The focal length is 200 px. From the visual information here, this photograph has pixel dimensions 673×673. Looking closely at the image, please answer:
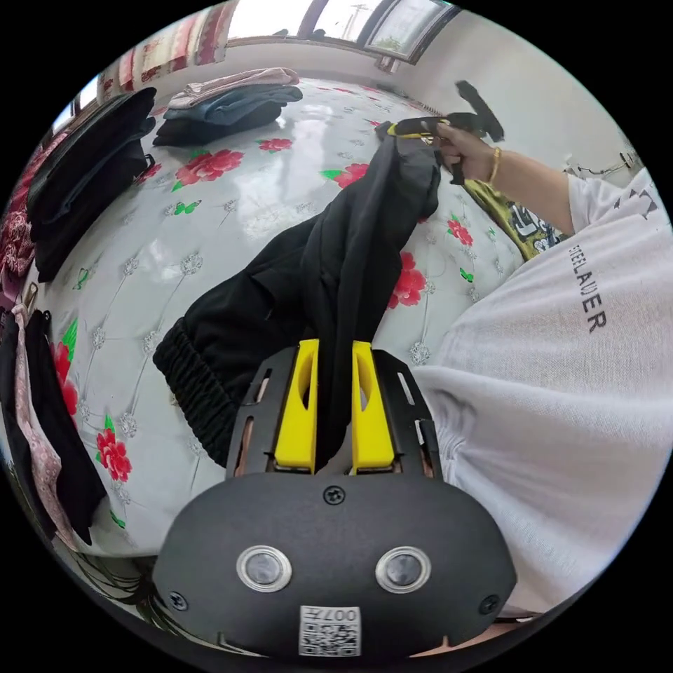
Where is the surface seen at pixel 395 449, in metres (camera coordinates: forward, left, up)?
(0.064, -0.021, -0.039)

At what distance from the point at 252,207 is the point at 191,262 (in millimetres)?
128

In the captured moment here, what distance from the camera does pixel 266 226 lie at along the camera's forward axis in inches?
9.73

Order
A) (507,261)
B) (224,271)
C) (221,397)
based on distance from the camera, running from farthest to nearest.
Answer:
(507,261) > (224,271) > (221,397)

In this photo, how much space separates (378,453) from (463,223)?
21.42 inches

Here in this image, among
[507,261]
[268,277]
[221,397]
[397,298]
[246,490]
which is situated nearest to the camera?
[246,490]

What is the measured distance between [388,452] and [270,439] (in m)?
0.043

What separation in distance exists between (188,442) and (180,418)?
0.030 m

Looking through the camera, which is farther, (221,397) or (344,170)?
(344,170)

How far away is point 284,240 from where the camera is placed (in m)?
0.212

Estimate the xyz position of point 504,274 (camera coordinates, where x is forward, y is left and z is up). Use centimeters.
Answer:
(38.1, -42.3, 17.1)

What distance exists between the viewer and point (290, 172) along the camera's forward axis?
28.1cm

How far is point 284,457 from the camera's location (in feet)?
0.197

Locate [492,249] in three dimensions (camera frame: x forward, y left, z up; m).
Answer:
(0.392, -0.404, 0.240)

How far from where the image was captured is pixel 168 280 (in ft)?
0.647

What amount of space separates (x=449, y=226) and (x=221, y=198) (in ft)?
1.487

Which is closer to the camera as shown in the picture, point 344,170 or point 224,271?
point 224,271

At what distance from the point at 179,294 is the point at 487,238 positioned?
67.9cm

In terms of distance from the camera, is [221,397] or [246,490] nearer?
[246,490]

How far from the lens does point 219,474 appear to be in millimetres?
166

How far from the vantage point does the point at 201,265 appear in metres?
0.213

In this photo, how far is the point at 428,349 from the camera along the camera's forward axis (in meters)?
0.264

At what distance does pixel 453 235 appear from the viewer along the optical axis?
350 mm
